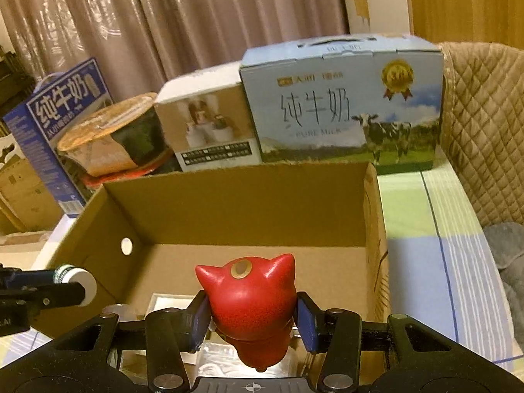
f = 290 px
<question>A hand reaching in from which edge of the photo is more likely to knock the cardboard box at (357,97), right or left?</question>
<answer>right</answer>
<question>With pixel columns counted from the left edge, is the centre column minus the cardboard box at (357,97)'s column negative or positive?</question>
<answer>negative</answer>
